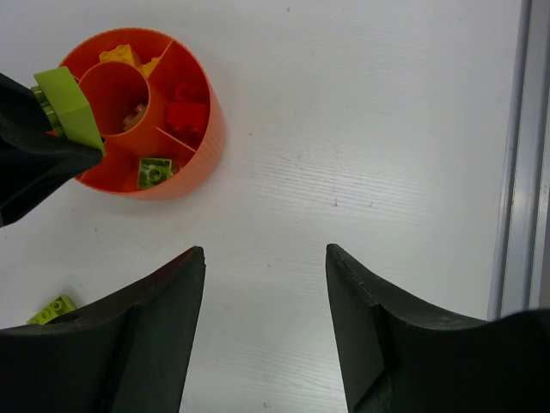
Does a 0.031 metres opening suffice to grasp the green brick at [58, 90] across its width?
Yep.
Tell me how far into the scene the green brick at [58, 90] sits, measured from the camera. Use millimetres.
About 199 millimetres.
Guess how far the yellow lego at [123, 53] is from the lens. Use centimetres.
About 30.7 centimetres.
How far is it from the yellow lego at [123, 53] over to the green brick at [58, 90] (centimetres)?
About 13.0 centimetres.
